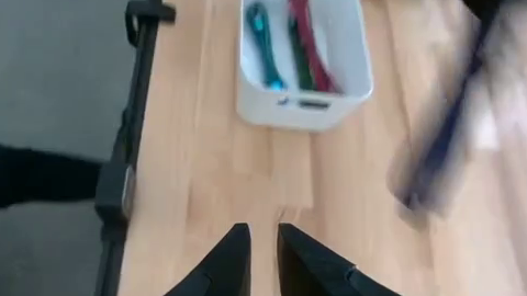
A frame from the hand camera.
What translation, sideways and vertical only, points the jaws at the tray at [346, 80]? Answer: Adjust 12.2 centimetres right and 1.5 centimetres up.
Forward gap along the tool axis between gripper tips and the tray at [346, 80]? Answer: Roughly 33.8 centimetres.
